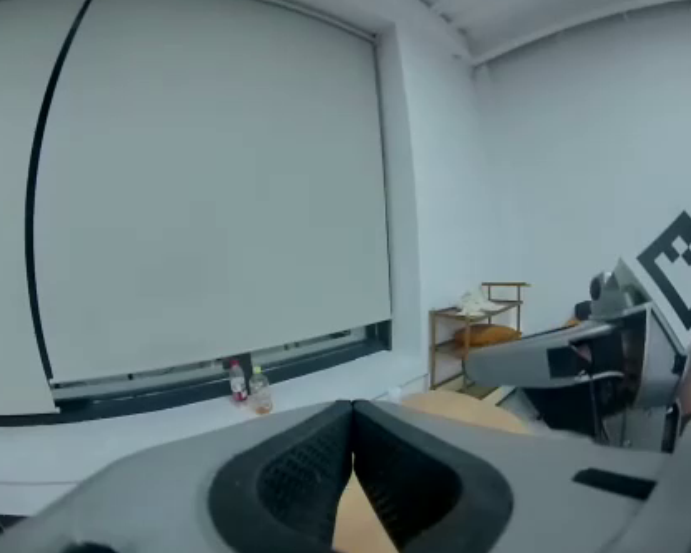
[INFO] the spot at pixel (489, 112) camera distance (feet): 6.1
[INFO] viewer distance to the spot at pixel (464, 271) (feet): 5.4
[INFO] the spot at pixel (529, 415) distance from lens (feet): 4.2
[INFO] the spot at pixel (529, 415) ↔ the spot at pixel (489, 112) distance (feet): 8.1
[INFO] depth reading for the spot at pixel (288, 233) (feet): 3.9
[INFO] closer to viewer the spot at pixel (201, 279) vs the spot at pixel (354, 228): spot at pixel (201, 279)
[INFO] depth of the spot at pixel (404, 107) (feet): 4.5
